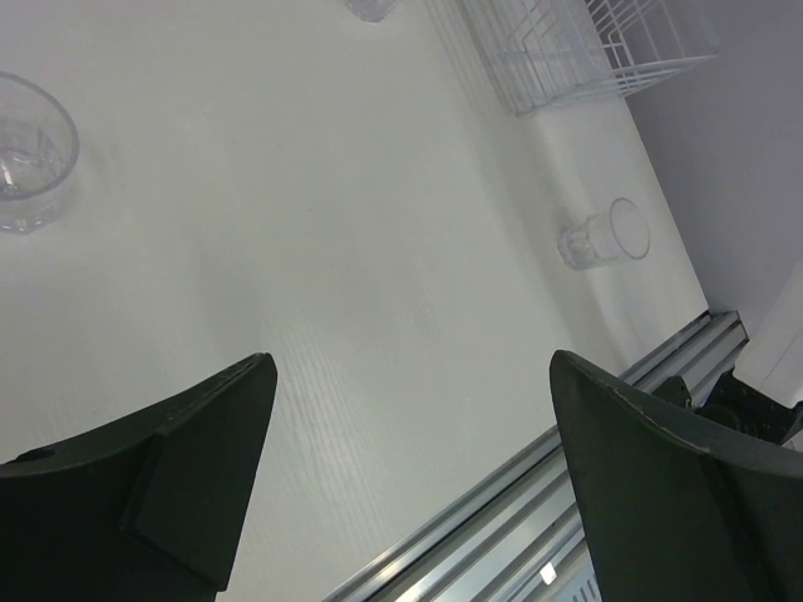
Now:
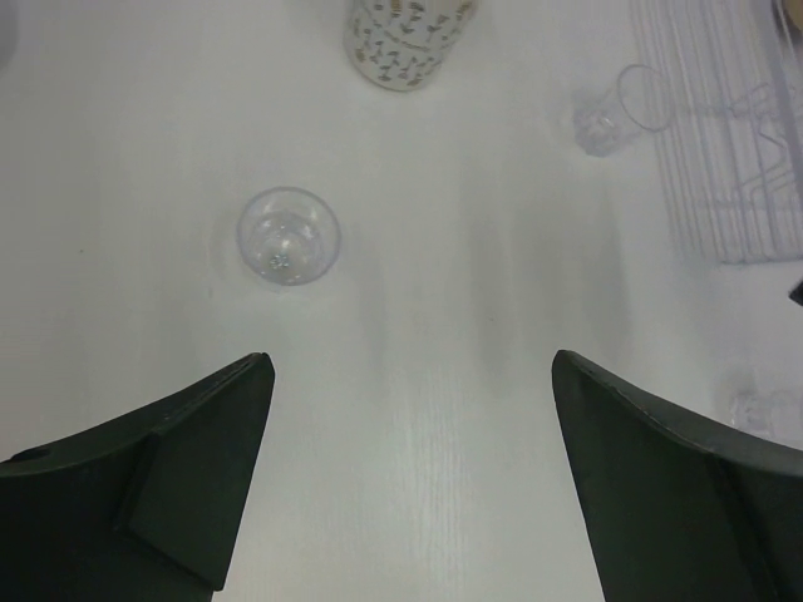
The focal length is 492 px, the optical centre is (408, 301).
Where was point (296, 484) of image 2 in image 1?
hidden
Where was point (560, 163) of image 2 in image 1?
[335, 33]
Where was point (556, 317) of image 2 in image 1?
[377, 196]
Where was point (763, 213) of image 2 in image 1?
[538, 63]
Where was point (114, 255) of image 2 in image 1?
out of view
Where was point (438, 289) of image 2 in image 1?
[237, 191]
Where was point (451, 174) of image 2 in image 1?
[212, 58]
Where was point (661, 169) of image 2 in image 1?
[439, 29]
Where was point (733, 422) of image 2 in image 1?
[562, 257]
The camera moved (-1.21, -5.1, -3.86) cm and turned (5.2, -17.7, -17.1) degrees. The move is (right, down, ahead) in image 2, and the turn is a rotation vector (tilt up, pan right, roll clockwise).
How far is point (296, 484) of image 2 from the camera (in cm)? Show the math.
Same point in image 1: hidden, so can't triangulate
Depth by eye ≈ 34.7 cm
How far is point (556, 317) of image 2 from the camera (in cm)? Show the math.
Same point in image 1: (377, 196)
Lens distortion: small
Without the rotation = (377, 196) rotated by (-5.2, 17.7, 17.1) degrees = (555, 257)
Disparity in y = 257 − 317 = -60 px
Pixels from centre = 257 − 301 = -44 px
Depth = (focal length × move down − pixels from centre × move ahead) ÷ disparity = (492 × (-5.1) − (-44) × (-3.86)) ÷ (-60) = (-2509.2 − 169.84) ÷ (-60) = -2679.04 ÷ (-60) = 44.7 cm
